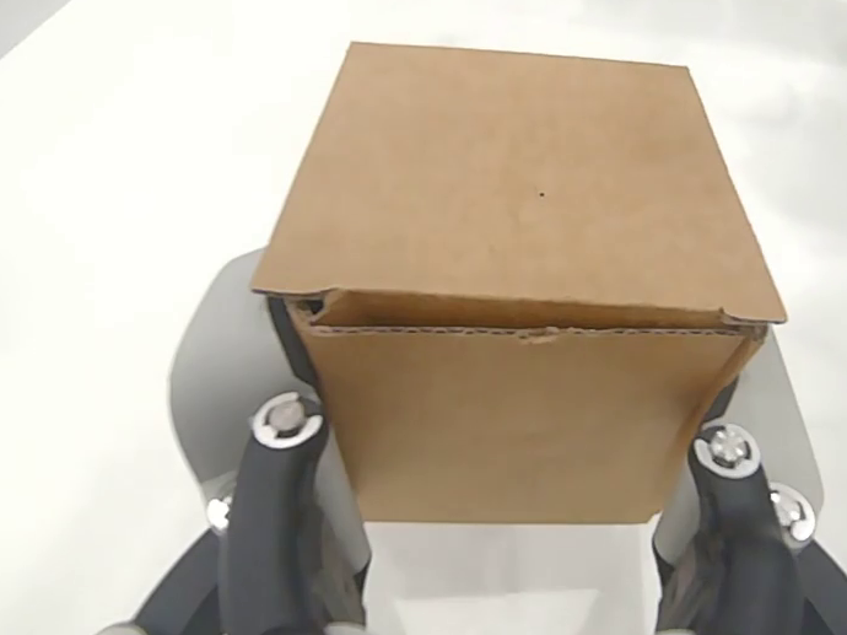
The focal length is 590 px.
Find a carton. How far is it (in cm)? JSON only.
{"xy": [512, 263], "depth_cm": 9.1}
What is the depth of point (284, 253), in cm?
9.1
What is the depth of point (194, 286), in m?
0.26
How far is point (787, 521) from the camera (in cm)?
8.4
